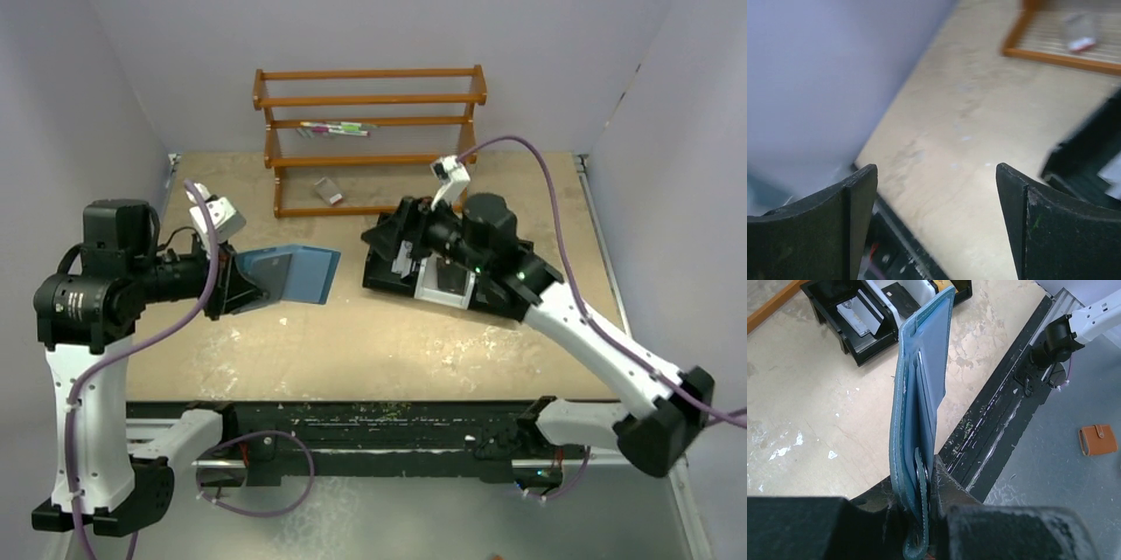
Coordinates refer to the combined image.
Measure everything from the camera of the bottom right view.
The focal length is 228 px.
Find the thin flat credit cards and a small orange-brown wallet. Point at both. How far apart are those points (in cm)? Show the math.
Thin flat credit cards: pixel (853, 315), depth ≈ 52.9 cm
Small orange-brown wallet: pixel (1098, 439), depth ≈ 60.7 cm
Difference across the image ≈ 69.8 cm
Depth difference = 60.7 - 52.9 = 7.8 cm
Total distance = √(difference across the image² + depth difference²) = √(69.8² + 7.8²) = 70.2 cm
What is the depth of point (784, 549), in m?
0.029
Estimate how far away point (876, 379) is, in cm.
51.8
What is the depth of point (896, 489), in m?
0.083
